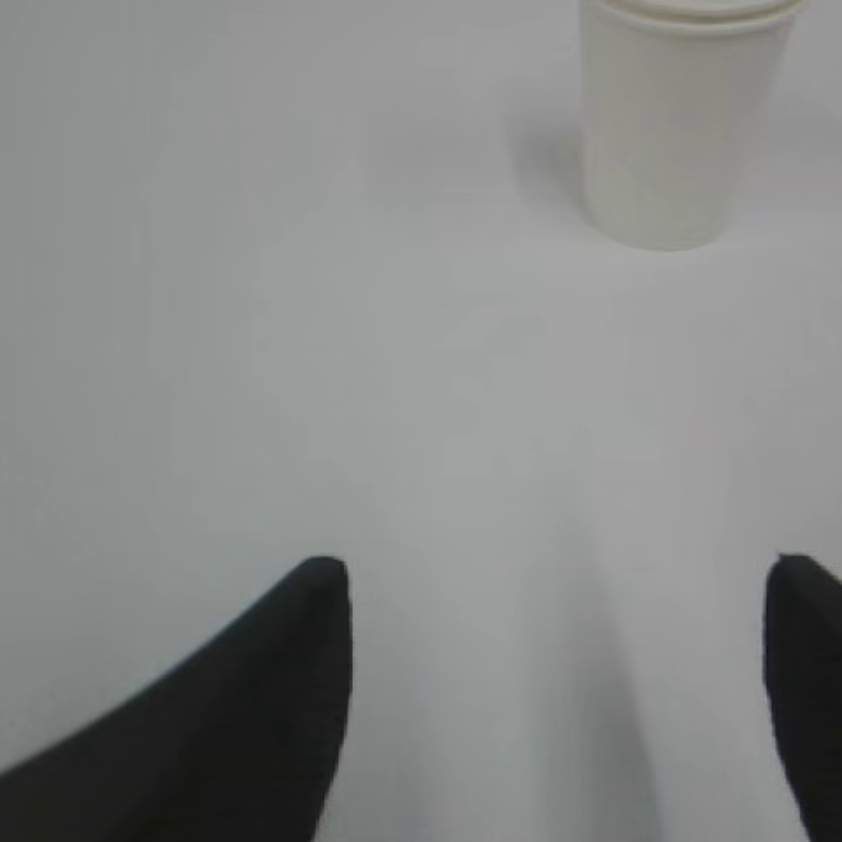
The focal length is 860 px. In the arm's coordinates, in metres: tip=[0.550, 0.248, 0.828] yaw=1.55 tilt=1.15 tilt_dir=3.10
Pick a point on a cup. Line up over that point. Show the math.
Cup: pixel (677, 71)
Going straight down, the gripper lands at: (534, 813)
Offset right in the picture ≈ 0.034 m
Offset up in the picture ≈ 0.178 m
Picture right, in the arm's axes = (cos(yaw), sin(yaw)) = (cos(1.55), sin(1.55)) = (0.021, 1.000)
Picture up, in the arm's axes = (-sin(yaw), cos(yaw)) = (-1.000, 0.021)
Move = offset right × picture right + offset up × picture up = 0.034 × (0.021, 1.000) + 0.178 × (-1.000, 0.021) = (-0.177, 0.038) m
Target = tip + move = (0.550, 0.248) + (-0.177, 0.038) = (0.373, 0.286) m
Distance to move = √((-0.177)² + 0.038²) = 0.181 m
Lined up before moving (within 0.02 m)? 0.181 ≥ 0.02, so no
